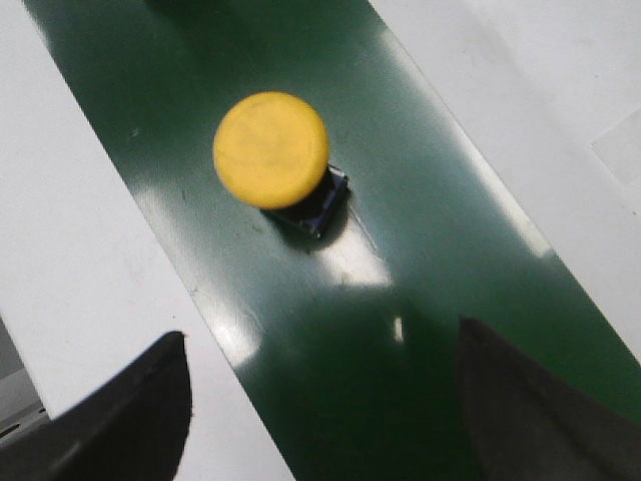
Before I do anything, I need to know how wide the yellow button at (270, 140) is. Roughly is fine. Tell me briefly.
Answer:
The real width of the yellow button at (270, 140) is roughly 0.04 meters.
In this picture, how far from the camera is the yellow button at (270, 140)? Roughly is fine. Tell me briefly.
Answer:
Relative to the camera, the yellow button at (270, 140) sits at a depth of 0.16 meters.
